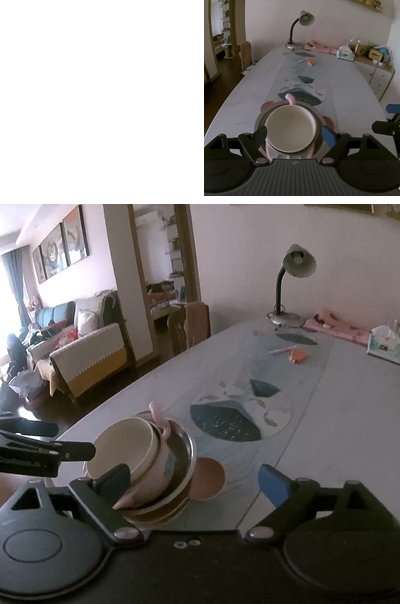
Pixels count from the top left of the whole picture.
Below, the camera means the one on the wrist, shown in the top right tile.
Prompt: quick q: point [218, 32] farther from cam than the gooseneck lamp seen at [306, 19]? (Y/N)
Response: Y

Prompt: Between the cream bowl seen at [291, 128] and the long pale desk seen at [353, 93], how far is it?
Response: 464 mm

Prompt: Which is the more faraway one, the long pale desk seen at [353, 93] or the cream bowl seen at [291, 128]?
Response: The long pale desk

